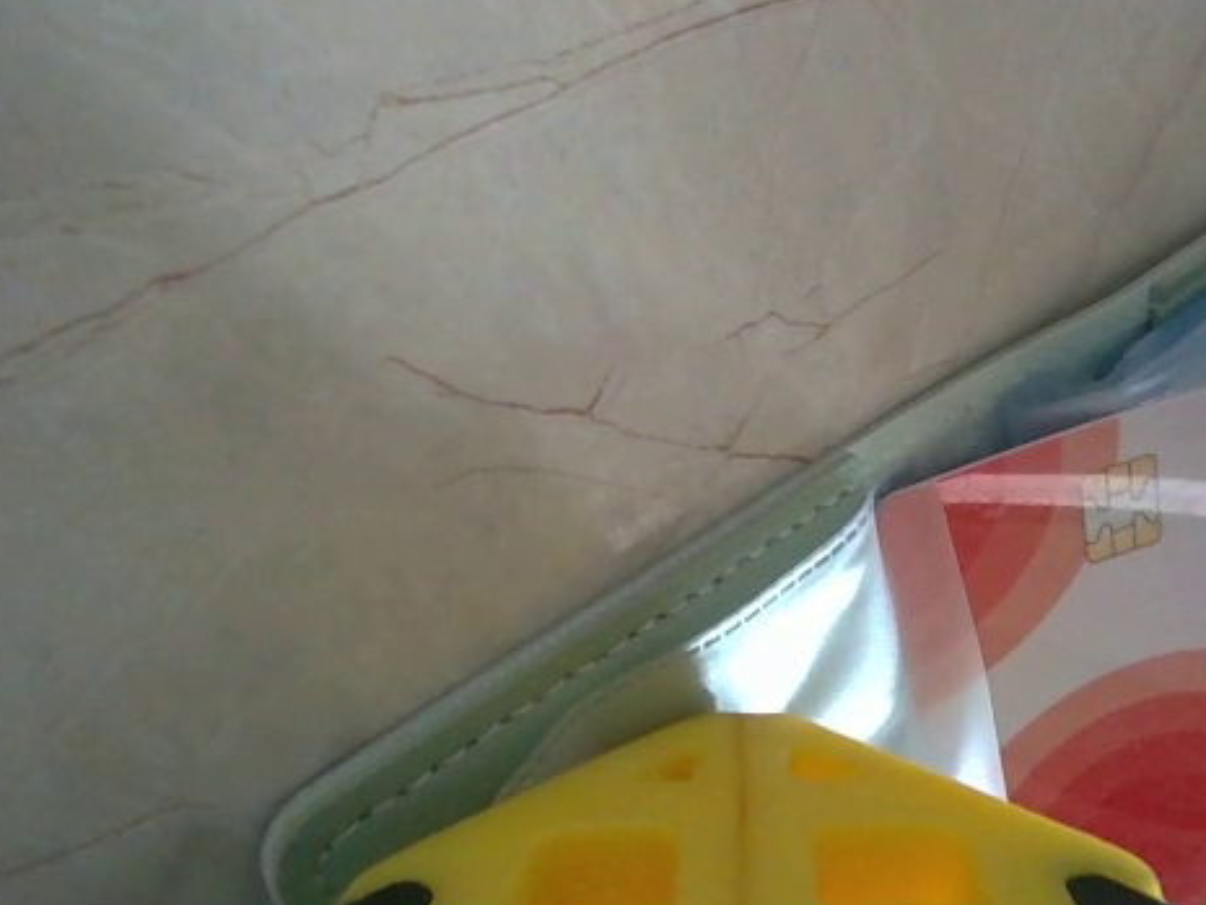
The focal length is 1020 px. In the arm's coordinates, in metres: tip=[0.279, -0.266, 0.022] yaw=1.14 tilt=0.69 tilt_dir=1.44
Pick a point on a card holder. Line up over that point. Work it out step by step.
Card holder: at (494, 732)
Spot straight below the gripper: (707, 742)
Gap right in the image ≈ -0.022 m
Gap up in the image ≈ 0.011 m
Image right, in the arm's axes = (cos(yaw), sin(yaw)) = (cos(1.14), sin(1.14)) = (0.418, 0.909)
Image up, in the arm's axes = (-sin(yaw), cos(yaw)) = (-0.909, 0.418)
Move = gap right × image right + gap up × image up = -0.022 × (0.418, 0.909) + 0.011 × (-0.909, 0.418) = (-0.019, -0.015) m
Goal = tip + move = (0.279, -0.266) + (-0.019, -0.015) = (0.260, -0.281) m
Length of the move = √((-0.019)² + (-0.015)²) = 0.024 m
Already lined up (within 0.02 m)? 0.024 ≥ 0.02, so no
